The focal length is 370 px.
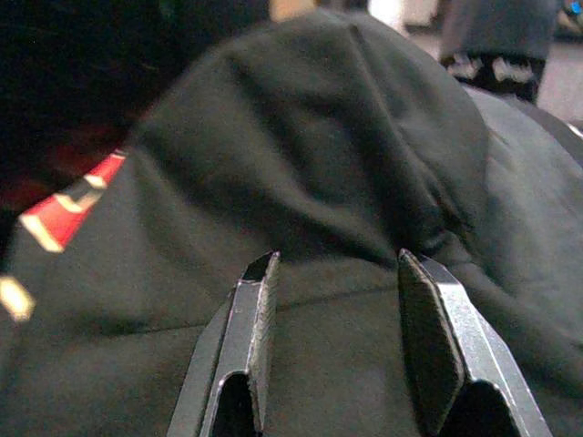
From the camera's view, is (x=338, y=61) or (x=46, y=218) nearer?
(x=338, y=61)

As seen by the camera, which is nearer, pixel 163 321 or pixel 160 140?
pixel 163 321

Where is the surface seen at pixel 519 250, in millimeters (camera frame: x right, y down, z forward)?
(62, 9, 104)

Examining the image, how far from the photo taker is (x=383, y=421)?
8.2cm

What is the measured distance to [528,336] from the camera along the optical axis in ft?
0.27

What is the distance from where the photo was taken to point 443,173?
0.11m

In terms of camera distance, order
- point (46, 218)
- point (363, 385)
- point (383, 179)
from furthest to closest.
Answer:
point (46, 218) → point (383, 179) → point (363, 385)

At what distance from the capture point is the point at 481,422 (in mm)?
67

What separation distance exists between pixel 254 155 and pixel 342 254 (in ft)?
0.13

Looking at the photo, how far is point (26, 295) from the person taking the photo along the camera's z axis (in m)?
0.12

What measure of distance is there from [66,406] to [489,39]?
1230 millimetres

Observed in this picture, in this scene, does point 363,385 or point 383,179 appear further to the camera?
point 383,179

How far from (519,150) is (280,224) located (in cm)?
8.5

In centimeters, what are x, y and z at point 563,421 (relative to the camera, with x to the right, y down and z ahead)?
(5.4, 4.1, 7.6)

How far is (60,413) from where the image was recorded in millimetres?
85

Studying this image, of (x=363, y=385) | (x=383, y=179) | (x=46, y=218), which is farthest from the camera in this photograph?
(x=46, y=218)

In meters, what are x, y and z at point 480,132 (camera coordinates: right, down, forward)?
(0.060, -0.028, 0.121)

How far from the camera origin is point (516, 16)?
1.00 metres

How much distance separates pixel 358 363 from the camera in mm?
93

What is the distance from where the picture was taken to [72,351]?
0.10 metres

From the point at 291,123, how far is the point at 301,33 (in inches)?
1.03

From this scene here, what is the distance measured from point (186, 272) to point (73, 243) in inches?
1.36
